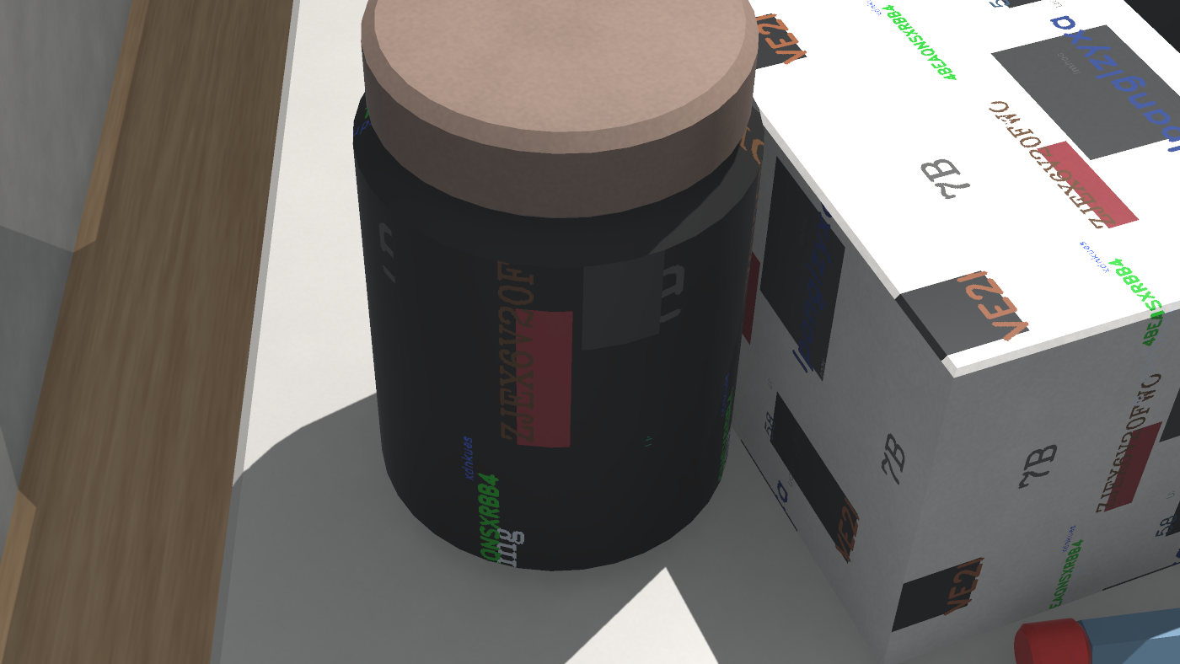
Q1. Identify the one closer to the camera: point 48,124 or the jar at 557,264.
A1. the jar at 557,264

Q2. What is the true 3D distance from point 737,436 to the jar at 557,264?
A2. 0.088 m

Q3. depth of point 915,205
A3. 0.258 m

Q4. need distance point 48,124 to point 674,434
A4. 1.199 m

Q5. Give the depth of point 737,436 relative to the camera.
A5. 0.319 m

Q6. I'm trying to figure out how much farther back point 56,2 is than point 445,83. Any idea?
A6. 1.172 m

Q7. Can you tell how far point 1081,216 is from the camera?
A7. 0.257 m

